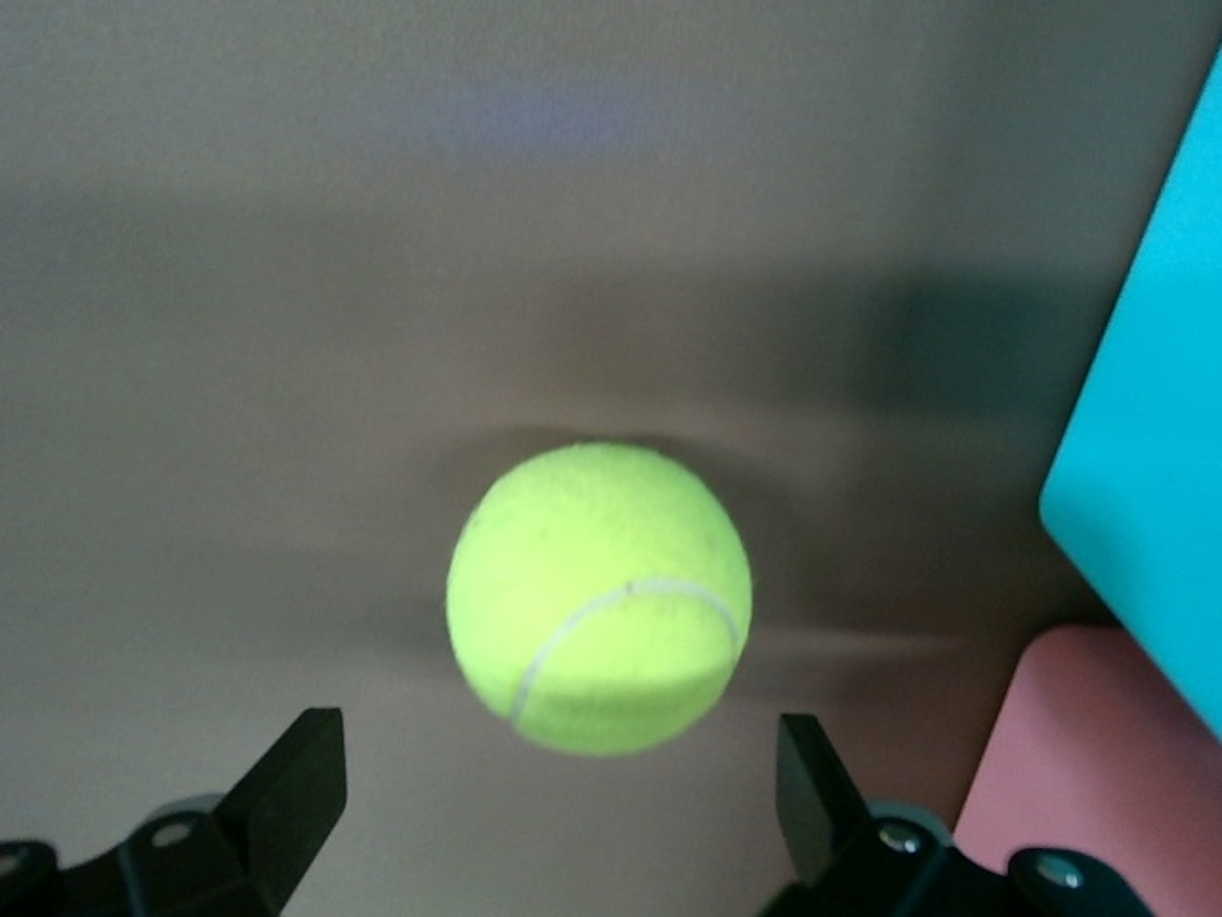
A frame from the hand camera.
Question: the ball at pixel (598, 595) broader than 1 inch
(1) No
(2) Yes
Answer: 2

